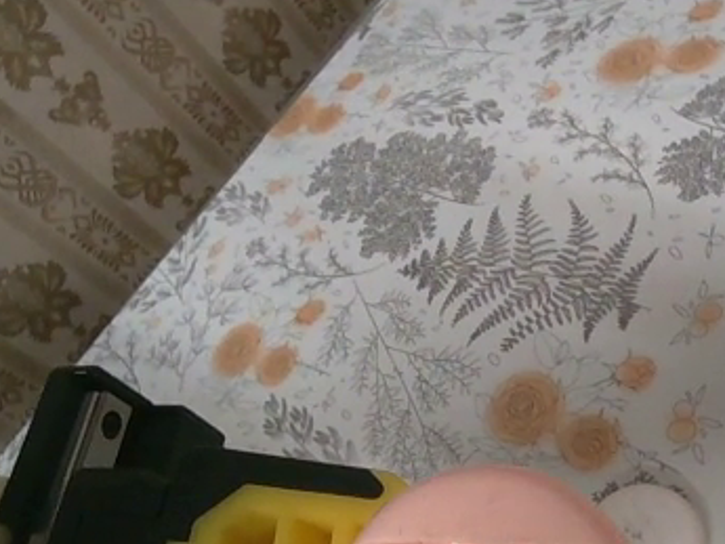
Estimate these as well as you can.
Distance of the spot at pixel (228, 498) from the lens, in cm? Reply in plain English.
Seen from the camera, the spot at pixel (228, 498) lies at a depth of 15.3 cm.
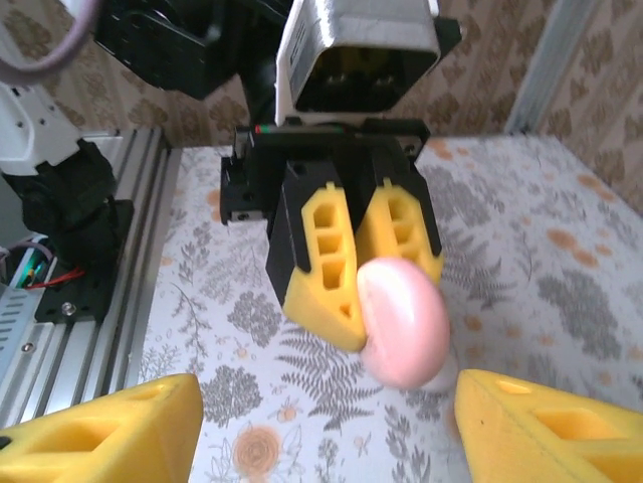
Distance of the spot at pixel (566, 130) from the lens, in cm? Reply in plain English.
Seen from the camera, the spot at pixel (566, 130) lies at a depth of 73.8 cm.
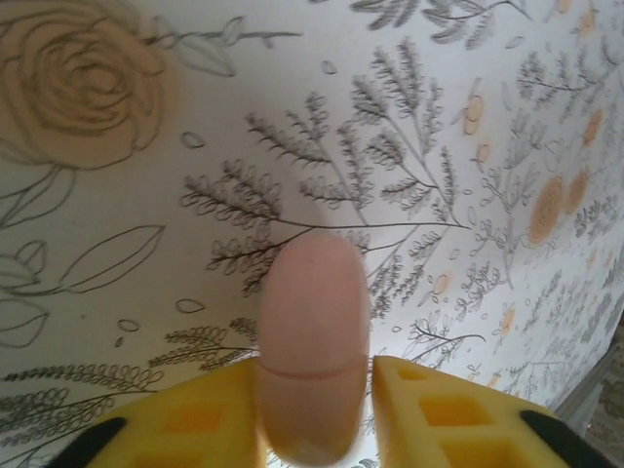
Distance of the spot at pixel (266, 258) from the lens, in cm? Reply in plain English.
Seen from the camera, the spot at pixel (266, 258) lies at a depth of 9.6 cm.
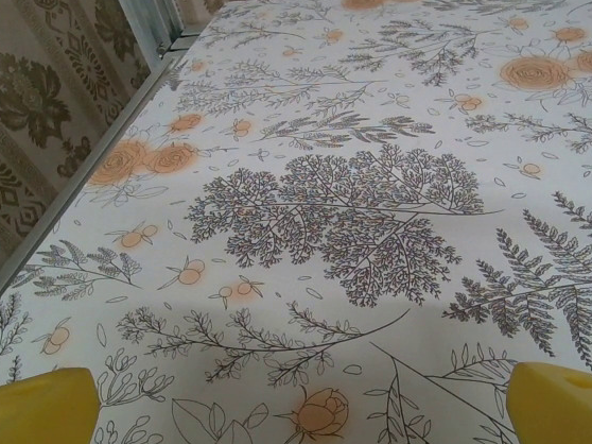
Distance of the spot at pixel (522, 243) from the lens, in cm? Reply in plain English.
Seen from the camera, the spot at pixel (522, 243) lies at a depth of 18.6 cm.
